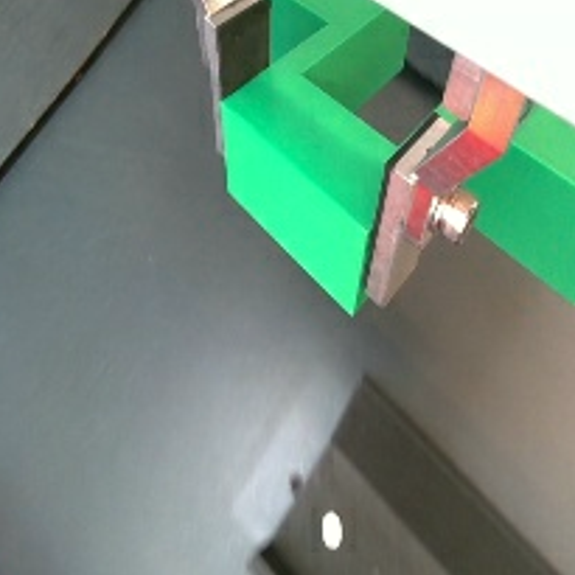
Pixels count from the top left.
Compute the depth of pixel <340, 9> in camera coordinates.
about 18.4 cm

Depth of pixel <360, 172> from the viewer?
about 13.6 cm

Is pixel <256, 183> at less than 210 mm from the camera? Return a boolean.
true

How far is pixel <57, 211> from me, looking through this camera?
about 30.7 cm

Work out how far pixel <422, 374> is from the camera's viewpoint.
about 25.0 cm

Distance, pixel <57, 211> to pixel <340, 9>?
about 22.7 cm

